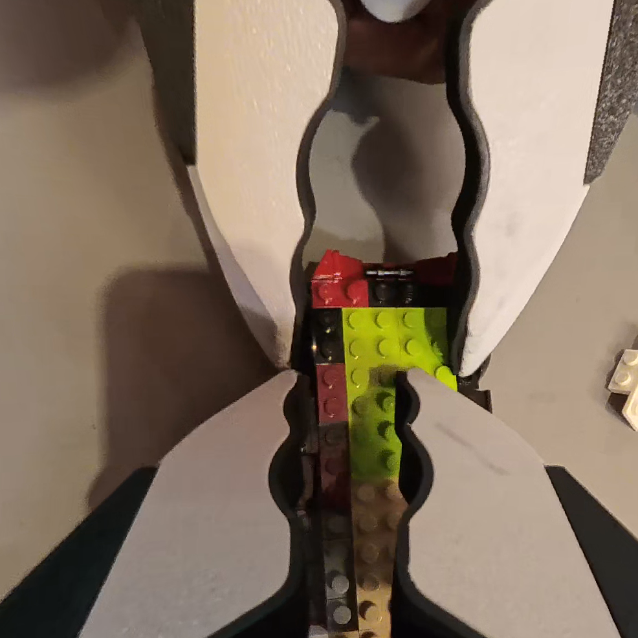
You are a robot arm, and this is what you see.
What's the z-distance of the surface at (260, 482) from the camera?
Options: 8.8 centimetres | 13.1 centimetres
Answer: 8.8 centimetres
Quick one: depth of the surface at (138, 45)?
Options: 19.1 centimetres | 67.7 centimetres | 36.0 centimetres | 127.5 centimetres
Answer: 19.1 centimetres
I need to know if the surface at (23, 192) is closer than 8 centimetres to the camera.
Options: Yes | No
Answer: No
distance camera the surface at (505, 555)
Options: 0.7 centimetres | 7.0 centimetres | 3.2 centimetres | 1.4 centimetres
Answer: 7.0 centimetres
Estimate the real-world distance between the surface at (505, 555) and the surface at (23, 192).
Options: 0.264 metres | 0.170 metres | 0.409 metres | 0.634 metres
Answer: 0.170 metres
